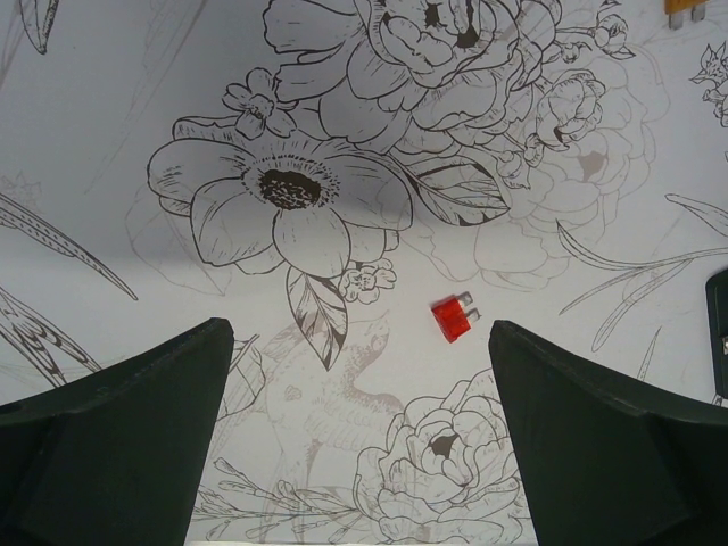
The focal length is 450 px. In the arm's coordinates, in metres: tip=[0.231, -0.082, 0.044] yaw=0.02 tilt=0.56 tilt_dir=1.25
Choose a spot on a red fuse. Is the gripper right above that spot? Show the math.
Red fuse: pixel (453, 319)
Spot straight below the gripper: (329, 283)
Error right in the picture ≈ 0.056 m
Error up in the picture ≈ -0.021 m
Picture right, in the arm's axes = (cos(yaw), sin(yaw)) = (cos(0.02), sin(0.02)) = (1.000, 0.020)
Picture up, in the arm's axes = (-sin(yaw), cos(yaw)) = (-0.020, 1.000)
Move = error right × picture right + error up × picture up = 0.056 × (1.000, 0.020) + (-0.021) × (-0.020, 1.000) = (0.056, -0.020) m
New position = tip + move = (0.231, -0.082) + (0.056, -0.020) = (0.287, -0.102) m
Distance to move = √(0.056² + (-0.020)²) = 0.059 m
Lined up (within 0.02 m)? 0.059 ≥ 0.02, so no
